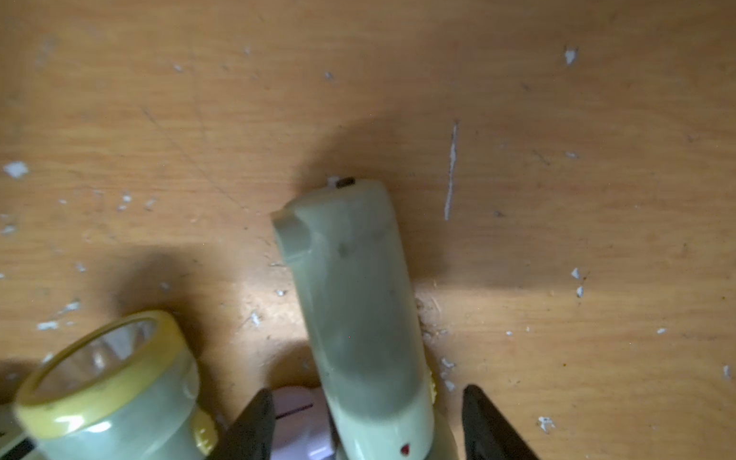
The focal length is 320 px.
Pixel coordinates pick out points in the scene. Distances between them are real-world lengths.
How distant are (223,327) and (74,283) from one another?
0.203 feet

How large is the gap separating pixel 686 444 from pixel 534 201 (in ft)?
0.429

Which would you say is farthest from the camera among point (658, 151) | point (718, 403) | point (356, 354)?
point (718, 403)

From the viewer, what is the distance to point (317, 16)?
0.101 meters

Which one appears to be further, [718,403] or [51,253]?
[718,403]

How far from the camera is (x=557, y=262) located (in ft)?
0.409

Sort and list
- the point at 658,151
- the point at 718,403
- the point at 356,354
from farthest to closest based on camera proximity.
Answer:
1. the point at 718,403
2. the point at 658,151
3. the point at 356,354

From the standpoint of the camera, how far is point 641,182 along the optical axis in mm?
117

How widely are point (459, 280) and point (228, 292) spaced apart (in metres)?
0.092

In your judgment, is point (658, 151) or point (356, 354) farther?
point (658, 151)

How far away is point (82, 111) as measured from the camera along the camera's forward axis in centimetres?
10.7

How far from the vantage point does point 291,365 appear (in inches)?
5.37

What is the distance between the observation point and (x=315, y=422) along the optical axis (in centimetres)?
11.7

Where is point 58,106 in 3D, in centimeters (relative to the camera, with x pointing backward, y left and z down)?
(-10.7, 10.8, -4.0)

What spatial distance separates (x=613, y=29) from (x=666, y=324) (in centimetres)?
10.7

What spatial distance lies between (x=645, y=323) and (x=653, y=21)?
10.2cm

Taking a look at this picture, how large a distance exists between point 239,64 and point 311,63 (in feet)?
0.079

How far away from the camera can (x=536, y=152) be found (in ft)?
0.372

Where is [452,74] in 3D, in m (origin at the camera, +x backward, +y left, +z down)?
(-0.106, -0.028, -0.048)

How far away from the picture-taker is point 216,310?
0.129 metres

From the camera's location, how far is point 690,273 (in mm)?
126

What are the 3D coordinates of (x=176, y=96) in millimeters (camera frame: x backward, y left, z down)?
(-107, 66, -43)

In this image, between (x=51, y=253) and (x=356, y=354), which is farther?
(x=51, y=253)
